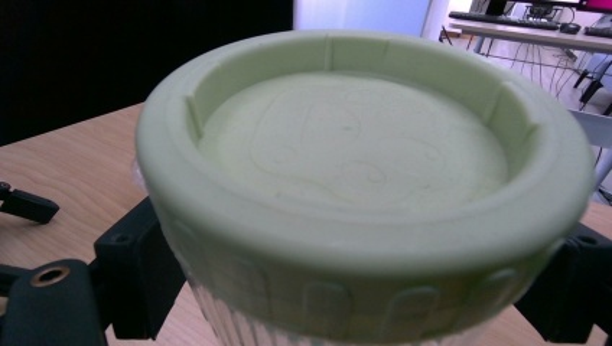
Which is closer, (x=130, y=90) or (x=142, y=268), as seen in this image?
(x=142, y=268)

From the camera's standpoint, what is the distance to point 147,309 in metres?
0.07

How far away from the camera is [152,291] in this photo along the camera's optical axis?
71mm

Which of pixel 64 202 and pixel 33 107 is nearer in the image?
pixel 64 202

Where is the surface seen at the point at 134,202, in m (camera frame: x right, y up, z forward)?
(-0.195, -0.034, 0.357)

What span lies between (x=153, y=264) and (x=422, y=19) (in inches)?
71.09

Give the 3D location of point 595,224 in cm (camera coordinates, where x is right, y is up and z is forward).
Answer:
(36.4, -6.5, 39.1)

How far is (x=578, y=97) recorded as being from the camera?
2879 mm

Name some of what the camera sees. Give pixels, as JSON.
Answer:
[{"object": "jar", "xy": [364, 195]}]

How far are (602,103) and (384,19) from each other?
2543 mm

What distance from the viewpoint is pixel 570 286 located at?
0.07 metres

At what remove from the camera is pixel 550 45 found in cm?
121.6

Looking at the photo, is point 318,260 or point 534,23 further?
point 534,23

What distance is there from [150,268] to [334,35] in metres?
0.08

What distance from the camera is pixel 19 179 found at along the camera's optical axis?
37.5 centimetres

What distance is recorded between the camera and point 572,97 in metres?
2.85

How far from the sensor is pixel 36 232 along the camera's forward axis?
307 millimetres
